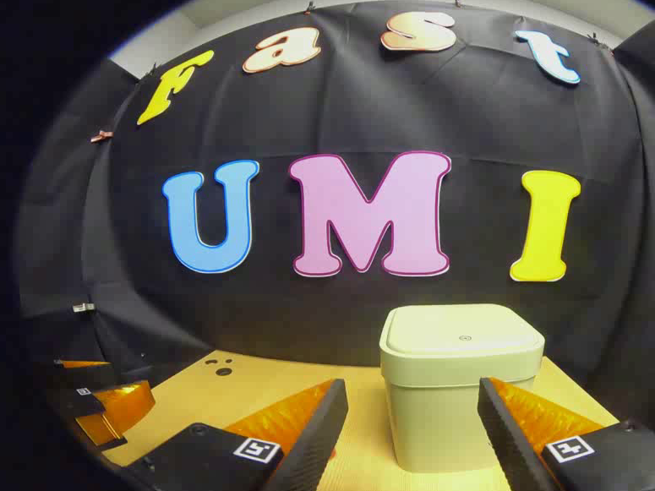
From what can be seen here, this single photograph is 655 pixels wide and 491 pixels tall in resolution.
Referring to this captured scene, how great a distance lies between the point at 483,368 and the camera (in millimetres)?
208

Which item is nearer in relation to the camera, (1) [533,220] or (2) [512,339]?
(2) [512,339]

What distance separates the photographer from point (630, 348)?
31.9 centimetres

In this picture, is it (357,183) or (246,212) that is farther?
(246,212)

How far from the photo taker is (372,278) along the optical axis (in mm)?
597

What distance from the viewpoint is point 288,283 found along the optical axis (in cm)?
66.0

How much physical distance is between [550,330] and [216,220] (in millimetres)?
929

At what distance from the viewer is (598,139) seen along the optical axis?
0.361 meters

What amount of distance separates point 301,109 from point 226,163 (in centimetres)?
23.4

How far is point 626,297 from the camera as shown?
1.237 ft

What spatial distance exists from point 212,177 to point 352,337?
23.35 inches

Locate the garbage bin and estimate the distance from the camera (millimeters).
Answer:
[454,396], 219 millimeters

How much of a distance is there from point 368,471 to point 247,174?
72.4 cm

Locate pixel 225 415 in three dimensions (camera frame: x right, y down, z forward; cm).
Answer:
(-28.5, 42.4, 49.0)

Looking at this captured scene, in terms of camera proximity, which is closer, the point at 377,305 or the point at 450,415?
the point at 450,415

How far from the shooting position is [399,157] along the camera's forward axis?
0.528m

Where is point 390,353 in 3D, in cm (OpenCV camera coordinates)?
(6.0, 12.7, 25.5)

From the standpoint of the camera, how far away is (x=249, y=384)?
653 millimetres
